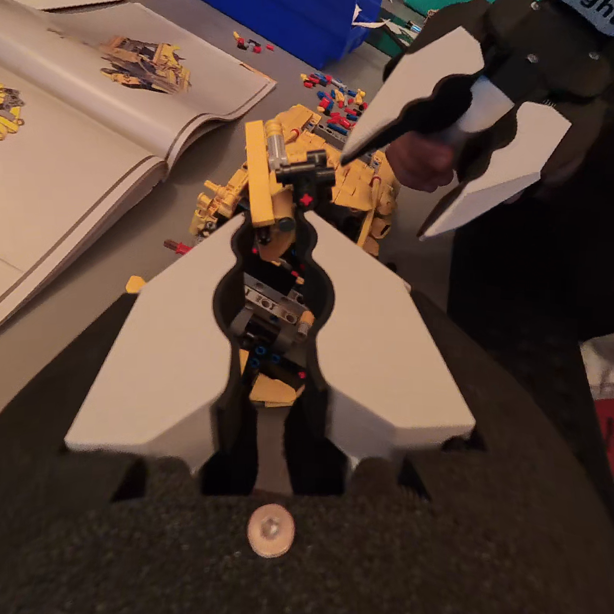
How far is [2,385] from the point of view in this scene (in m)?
0.164

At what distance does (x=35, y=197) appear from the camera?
0.197 meters

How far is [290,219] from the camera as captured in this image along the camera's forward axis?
0.137m

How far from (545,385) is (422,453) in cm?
25.5

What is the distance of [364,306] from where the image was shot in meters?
0.093

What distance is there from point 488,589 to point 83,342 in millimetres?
76

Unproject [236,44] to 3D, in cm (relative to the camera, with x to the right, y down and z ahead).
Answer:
(-9.0, -33.8, 46.1)

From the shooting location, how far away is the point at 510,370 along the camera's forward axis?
281mm

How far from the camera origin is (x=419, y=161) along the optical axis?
0.824 feet

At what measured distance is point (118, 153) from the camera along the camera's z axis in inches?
8.94

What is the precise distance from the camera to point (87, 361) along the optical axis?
7.6cm

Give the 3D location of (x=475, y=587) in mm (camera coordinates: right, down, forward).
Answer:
(19, 30, 52)

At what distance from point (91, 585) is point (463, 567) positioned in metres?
0.043

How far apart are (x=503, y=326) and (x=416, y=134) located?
156 mm

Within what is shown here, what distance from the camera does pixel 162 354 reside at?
0.258ft

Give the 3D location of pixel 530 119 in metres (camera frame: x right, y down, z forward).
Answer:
(0.105, -0.091, 0.186)
